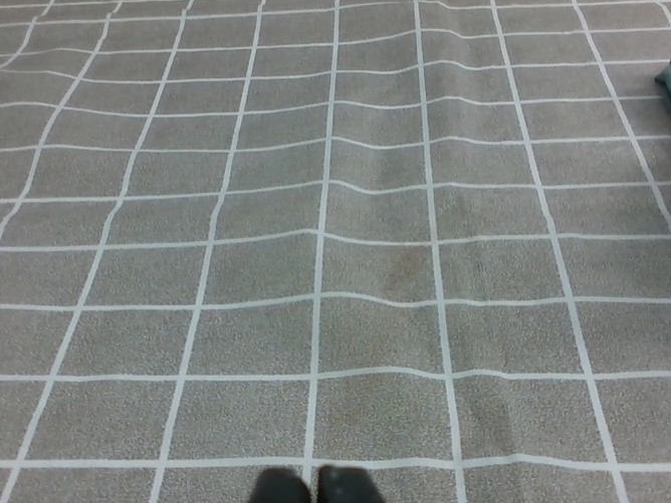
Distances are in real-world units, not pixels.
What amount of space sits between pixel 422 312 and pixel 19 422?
0.492ft

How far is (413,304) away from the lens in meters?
0.346

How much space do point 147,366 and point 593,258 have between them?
17.7 centimetres

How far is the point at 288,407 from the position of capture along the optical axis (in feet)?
0.997

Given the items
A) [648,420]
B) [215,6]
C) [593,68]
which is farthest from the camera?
[215,6]

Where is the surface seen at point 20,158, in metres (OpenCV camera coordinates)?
(-0.155, -0.046, 0.444)

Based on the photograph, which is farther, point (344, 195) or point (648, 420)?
point (344, 195)

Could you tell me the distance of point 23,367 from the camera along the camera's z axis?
12.80 inches

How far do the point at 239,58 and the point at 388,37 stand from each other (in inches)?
3.40

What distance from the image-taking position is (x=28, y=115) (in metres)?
0.475

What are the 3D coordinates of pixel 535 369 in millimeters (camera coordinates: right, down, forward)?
(69, 41, 315)

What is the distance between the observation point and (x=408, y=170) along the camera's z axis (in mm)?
421

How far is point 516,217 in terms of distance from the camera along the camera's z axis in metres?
0.384

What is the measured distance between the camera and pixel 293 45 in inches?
21.05

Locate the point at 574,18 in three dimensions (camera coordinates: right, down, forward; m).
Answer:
(0.137, -0.134, 0.542)

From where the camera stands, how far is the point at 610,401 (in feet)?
0.989

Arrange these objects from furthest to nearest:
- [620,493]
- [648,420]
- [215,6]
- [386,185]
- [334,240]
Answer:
[215,6] > [386,185] > [334,240] > [648,420] > [620,493]

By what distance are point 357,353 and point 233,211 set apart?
10.8 cm

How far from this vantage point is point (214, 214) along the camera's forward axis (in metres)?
0.396

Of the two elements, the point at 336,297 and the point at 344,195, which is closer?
the point at 336,297

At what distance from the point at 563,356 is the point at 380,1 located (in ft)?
1.070

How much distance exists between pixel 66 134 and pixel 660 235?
0.285m

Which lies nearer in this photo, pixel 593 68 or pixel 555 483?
pixel 555 483
